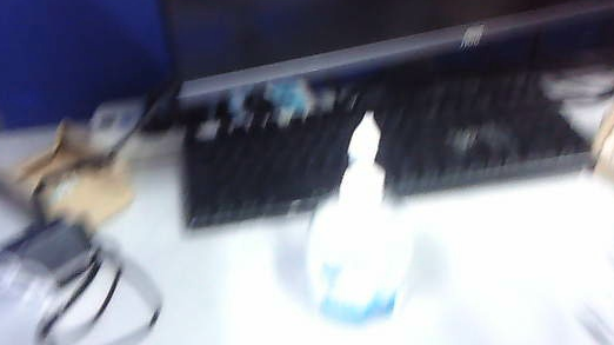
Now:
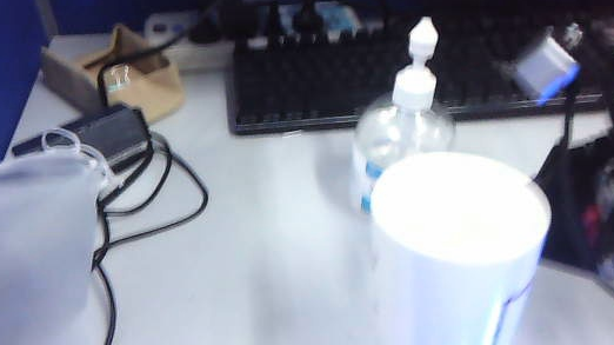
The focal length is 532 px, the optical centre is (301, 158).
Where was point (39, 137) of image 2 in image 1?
out of view
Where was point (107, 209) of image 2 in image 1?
[53, 330]
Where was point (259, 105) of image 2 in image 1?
[212, 197]
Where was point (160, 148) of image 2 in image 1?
[108, 255]
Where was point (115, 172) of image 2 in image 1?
[62, 286]
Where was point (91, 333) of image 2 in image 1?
out of view
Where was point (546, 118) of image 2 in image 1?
[505, 185]
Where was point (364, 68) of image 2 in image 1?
[318, 149]
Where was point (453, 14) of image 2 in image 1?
[404, 83]
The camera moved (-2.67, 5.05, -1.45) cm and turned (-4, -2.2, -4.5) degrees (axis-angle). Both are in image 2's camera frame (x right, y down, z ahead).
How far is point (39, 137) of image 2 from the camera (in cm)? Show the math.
Same point in image 1: out of view, so can't triangulate
Depth by eye ≈ 47.5 cm
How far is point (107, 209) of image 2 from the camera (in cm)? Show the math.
Same point in image 1: (53, 330)
Lens distortion: small
Corrected for the turn = (53, 330) rotated by (4, 2.2, 4.5) degrees = (71, 269)
Parallax in y = 269 - 209 = 60 px
Pixels from centre = 269 - 158 = 111 px
Depth = (focal length * move down - pixels from centre * move ahead) / parallax = (532 * 5.05 - 111 * (-1.45)) / 60 = (2686.6 - (-160.95)) / 60 = 2847.55 / 60 = 47.5 cm
